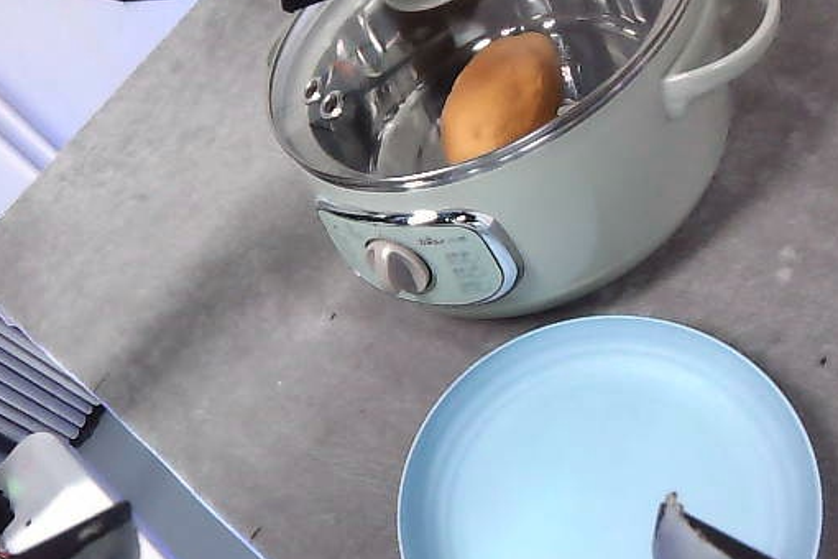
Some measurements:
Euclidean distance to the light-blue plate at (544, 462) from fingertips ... 10.9 inches
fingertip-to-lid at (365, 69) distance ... 15.5 inches
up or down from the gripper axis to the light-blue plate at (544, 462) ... down
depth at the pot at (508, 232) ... 14.4 inches
